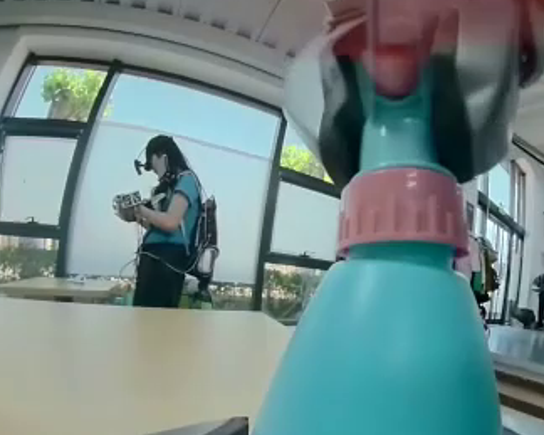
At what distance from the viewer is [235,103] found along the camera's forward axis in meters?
2.762

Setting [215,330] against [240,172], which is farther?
[240,172]

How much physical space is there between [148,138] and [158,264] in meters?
1.556

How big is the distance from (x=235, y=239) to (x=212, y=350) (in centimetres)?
210.6

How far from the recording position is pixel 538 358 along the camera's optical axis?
1556mm

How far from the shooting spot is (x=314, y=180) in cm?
285.6

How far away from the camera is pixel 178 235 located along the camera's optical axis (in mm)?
1397

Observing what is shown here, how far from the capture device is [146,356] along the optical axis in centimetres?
36.3

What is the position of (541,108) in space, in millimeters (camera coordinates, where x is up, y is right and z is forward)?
(1390, 2512, 1708)

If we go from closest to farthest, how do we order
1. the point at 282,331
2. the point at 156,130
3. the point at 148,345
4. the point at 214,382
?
the point at 214,382, the point at 148,345, the point at 282,331, the point at 156,130

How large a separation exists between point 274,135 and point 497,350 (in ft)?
12.127

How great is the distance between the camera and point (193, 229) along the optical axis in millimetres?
1449

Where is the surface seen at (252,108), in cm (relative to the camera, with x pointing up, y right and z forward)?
(113.8, -23.2, 280.3)

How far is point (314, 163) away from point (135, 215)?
6.594 feet

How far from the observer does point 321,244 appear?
2.802 metres

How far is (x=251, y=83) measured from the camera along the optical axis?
8.315 feet

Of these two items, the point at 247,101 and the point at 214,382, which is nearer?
the point at 214,382
